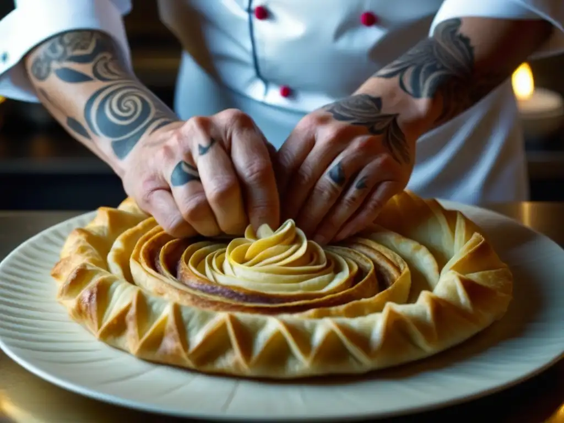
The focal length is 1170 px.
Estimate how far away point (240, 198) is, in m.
0.790
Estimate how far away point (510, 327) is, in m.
0.746
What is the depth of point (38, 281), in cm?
81.2
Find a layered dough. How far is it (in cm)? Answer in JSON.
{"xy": [285, 292], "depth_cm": 75.2}
